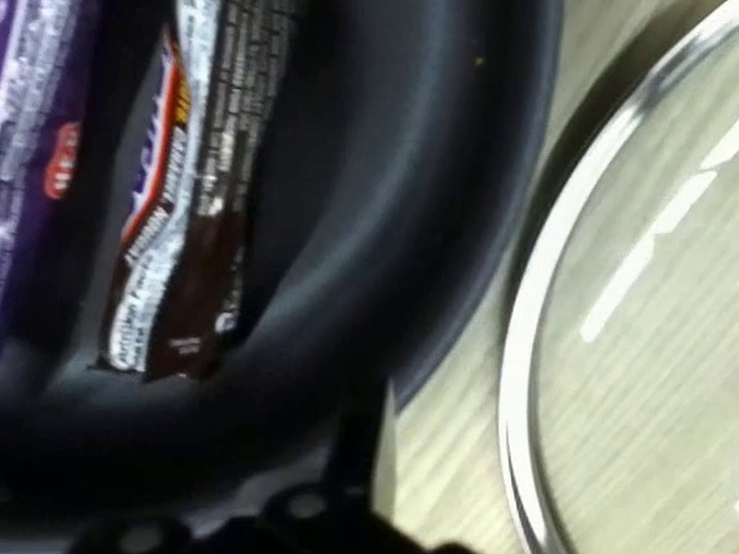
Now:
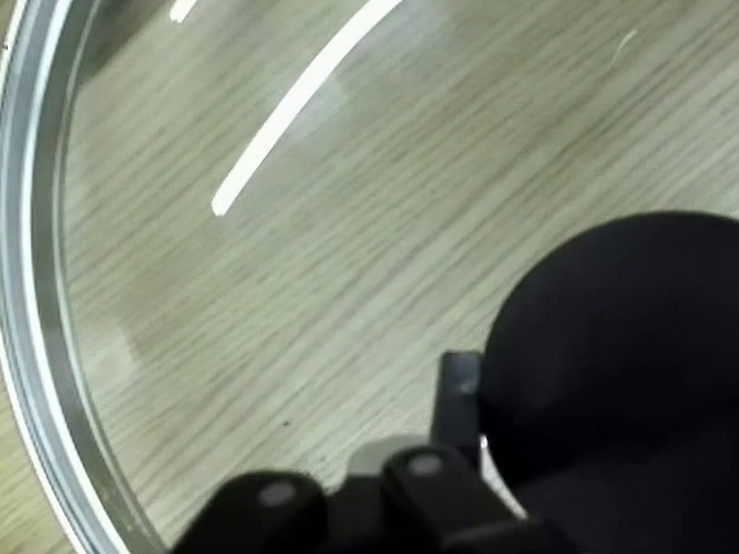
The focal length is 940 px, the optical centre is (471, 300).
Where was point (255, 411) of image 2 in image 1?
out of view
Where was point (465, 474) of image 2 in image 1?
on the gripper
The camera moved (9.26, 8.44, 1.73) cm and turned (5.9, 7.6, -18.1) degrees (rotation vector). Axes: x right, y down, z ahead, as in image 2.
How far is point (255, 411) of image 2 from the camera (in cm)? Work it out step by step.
Match in image 1: out of view, so can't triangulate
Estimated depth ~ 25.9 cm
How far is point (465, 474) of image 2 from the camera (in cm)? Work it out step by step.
Match in image 1: it moves with the camera, so can't triangulate
Estimated depth ~ 11.8 cm
